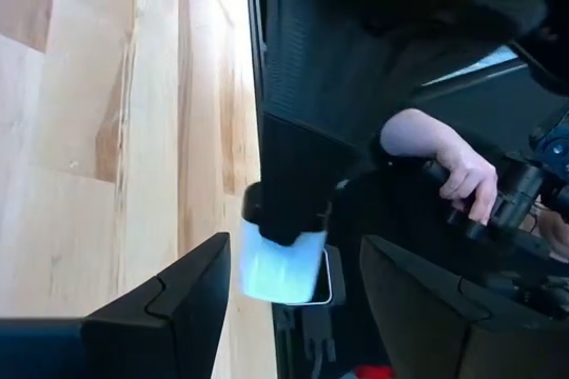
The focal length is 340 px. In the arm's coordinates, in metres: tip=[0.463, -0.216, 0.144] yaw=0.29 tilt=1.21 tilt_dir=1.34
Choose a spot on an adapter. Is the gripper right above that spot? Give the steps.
Adapter: pixel (282, 267)
Spot straight below the gripper: (272, 258)
Offset right in the image ≈ 0.002 m
Offset up in the image ≈ -0.003 m
Image right, in the arm's axes = (cos(yaw), sin(yaw)) = (cos(0.29), sin(0.29)) = (0.958, 0.286)
Image up, in the arm's axes = (-sin(yaw), cos(yaw)) = (-0.286, 0.958)
Move = offset right · image right + offset up · image up = 0.002 · (0.958, 0.286) + (-0.003) · (-0.286, 0.958) = (0.003, -0.002) m
Goal = tip + move = (0.463, -0.216) + (0.003, -0.002) = (0.466, -0.218) m
Length of the move = √(0.003² + (-0.002)²) = 0.004 m
Lined up (within 0.02 m)? 0.004 < 0.02, so yes
